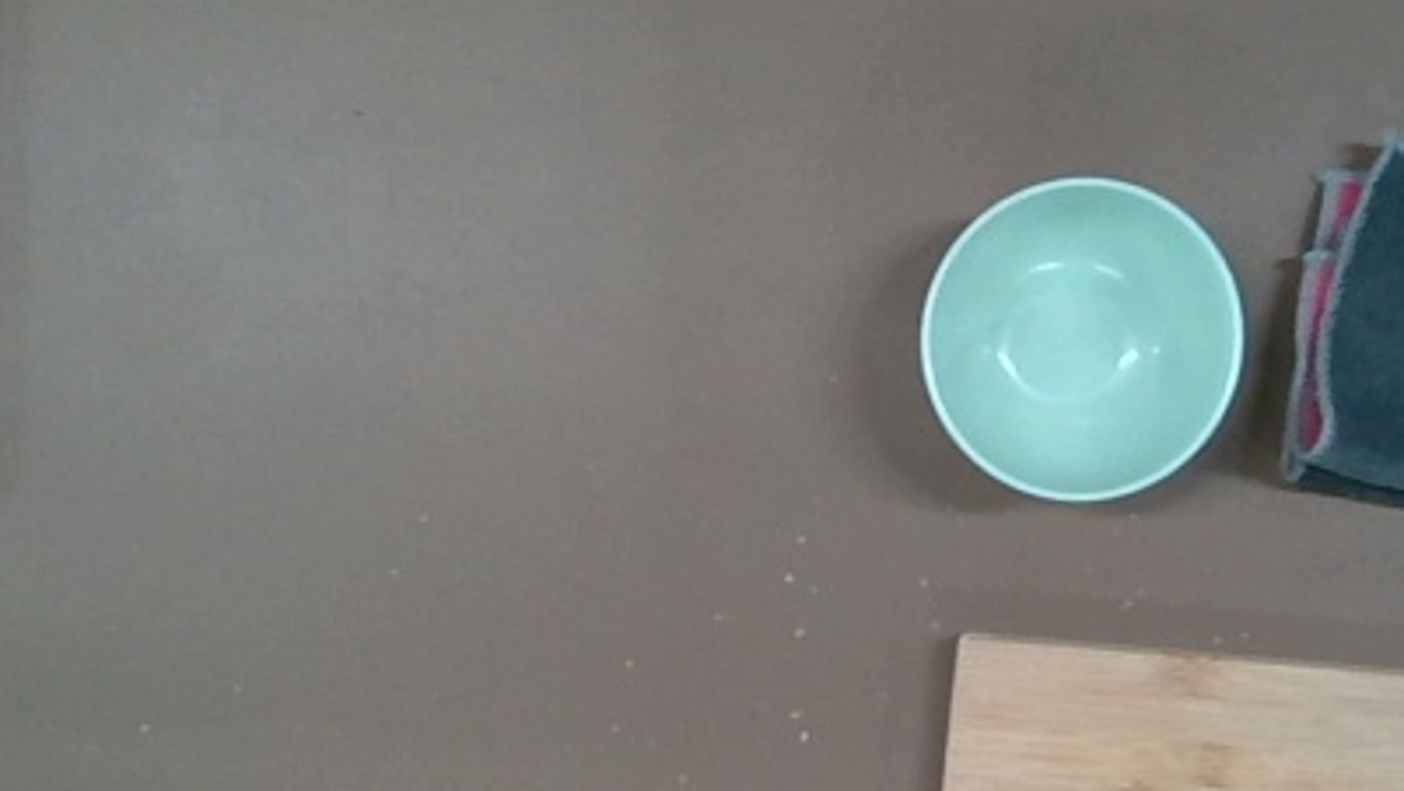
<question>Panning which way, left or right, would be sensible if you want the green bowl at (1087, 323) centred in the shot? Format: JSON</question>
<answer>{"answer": "right"}</answer>
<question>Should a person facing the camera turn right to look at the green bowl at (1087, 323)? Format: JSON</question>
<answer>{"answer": "no"}</answer>
